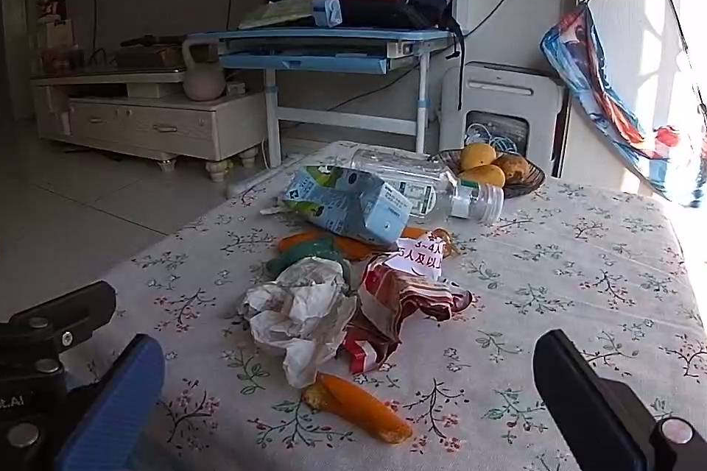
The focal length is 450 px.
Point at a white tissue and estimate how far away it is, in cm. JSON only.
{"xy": [297, 315], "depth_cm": 27.0}
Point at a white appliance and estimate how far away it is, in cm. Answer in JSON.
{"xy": [509, 109], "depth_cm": 122.5}
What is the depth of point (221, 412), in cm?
23.3
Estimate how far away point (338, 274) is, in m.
0.314
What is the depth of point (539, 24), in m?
1.287
